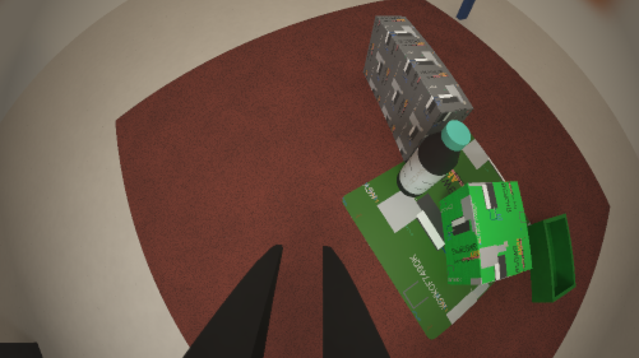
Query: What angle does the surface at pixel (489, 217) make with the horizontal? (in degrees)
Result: 0
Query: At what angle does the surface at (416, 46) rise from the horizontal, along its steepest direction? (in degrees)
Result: 0
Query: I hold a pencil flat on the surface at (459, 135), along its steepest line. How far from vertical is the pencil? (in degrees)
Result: 89
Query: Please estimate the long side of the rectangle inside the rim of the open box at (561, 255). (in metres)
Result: 0.129
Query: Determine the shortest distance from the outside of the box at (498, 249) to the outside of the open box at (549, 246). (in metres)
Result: 0.085
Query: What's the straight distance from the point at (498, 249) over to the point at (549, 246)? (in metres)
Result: 0.160
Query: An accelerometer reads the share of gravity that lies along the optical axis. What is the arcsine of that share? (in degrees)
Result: 69
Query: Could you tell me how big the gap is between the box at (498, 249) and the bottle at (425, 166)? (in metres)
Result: 0.029
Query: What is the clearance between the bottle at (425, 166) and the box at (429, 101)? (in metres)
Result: 0.008
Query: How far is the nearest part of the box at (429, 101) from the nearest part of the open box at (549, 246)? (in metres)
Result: 0.226
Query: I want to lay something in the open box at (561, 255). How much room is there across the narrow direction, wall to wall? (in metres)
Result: 0.072
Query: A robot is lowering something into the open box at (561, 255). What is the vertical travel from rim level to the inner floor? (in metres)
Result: 0.043
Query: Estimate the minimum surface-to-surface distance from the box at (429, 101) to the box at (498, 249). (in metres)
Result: 0.074
